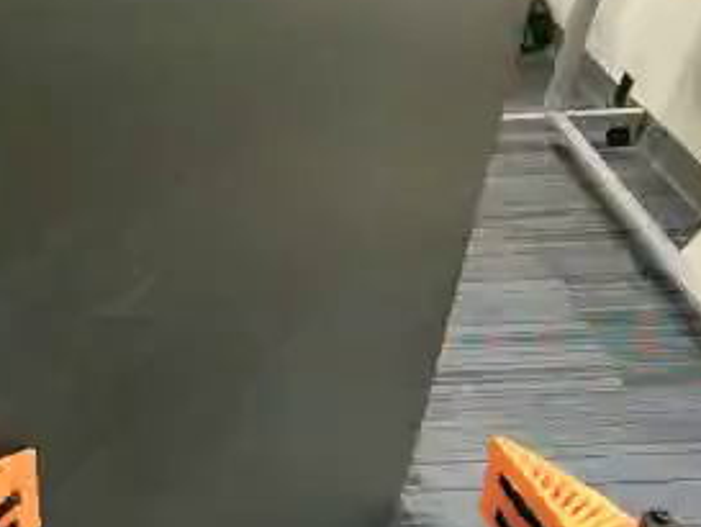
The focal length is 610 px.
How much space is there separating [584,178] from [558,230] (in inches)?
11.15

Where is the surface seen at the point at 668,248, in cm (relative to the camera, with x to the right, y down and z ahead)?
(70.2, -2.9, 153.7)

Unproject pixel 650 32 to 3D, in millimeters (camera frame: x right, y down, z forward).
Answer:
(861, -674, 2049)

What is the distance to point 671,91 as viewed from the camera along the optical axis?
195.2 cm

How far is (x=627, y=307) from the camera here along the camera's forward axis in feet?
5.036

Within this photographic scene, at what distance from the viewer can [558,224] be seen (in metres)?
1.768

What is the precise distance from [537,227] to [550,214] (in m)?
0.076

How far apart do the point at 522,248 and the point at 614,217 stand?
0.993 ft

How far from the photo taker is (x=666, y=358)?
141.9 centimetres

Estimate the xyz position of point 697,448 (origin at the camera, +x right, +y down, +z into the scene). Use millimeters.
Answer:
(638, 351, 1248)

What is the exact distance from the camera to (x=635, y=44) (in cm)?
212.1

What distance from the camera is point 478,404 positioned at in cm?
128.5

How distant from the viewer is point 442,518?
1086 mm

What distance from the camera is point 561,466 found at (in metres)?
1.190

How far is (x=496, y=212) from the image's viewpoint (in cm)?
179.5
